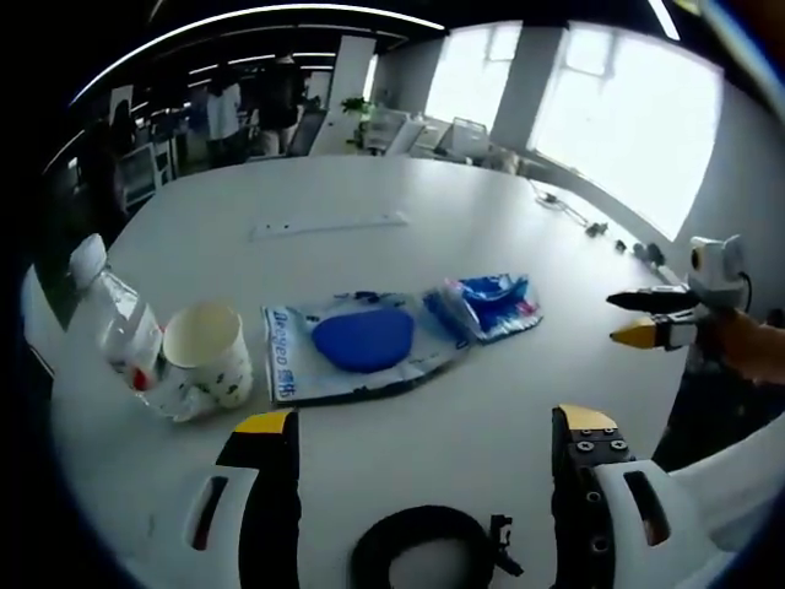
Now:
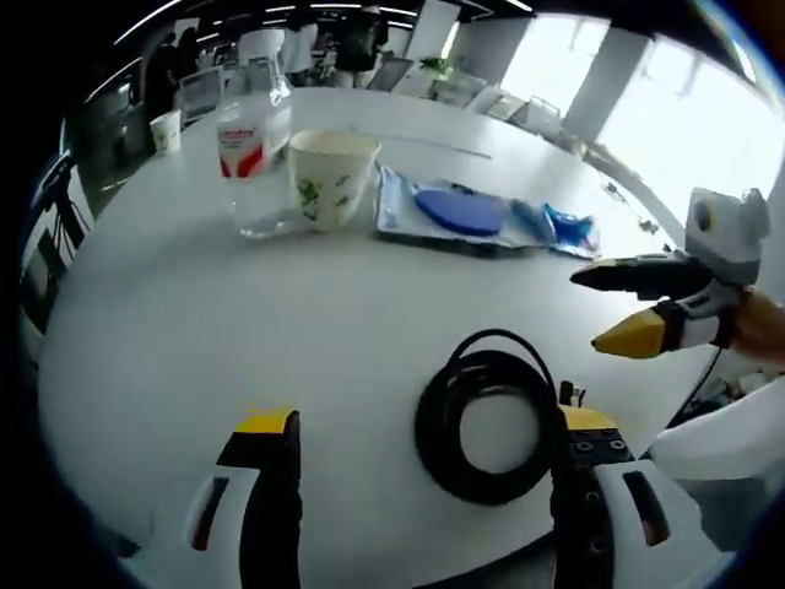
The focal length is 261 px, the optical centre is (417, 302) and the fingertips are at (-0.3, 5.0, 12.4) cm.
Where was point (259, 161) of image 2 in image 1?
[145, 378]
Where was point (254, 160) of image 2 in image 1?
[141, 378]
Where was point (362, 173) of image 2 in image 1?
[235, 364]
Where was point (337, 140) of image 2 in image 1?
[203, 337]
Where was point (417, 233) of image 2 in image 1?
[315, 394]
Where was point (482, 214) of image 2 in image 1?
[389, 333]
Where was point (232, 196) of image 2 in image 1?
[141, 396]
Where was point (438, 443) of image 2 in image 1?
out of view
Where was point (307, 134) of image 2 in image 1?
[179, 323]
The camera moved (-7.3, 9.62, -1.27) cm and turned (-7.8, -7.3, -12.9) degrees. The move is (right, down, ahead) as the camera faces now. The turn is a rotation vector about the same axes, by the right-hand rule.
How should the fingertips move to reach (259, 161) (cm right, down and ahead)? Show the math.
In image 1: (145, 378)
Lens distortion: too large to triangulate
Depth ≈ 13.9 cm
Right of the camera ≈ -11.2 cm
Down from the camera ≈ -10.0 cm
Offset = (right, down, depth) - fingertips = (-11.2, -10.0, 13.9) - (-0.3, 5.0, 12.4) = (-10.9, -15.0, 1.5) cm
If I closed now, would that point be between the fingertips? no
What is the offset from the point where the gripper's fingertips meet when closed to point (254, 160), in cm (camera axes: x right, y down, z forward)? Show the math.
In image 1: (141, 378)
Lens distortion: too large to triangulate
Depth ≈ 13.6 cm
Right of the camera ≈ -11.4 cm
Down from the camera ≈ -10.0 cm
Offset = (right, down, depth) - fingertips = (-11.4, -10.0, 13.6) - (-0.3, 5.0, 12.4) = (-11.1, -15.0, 1.2) cm
If I closed now, would that point be between the fingertips? no
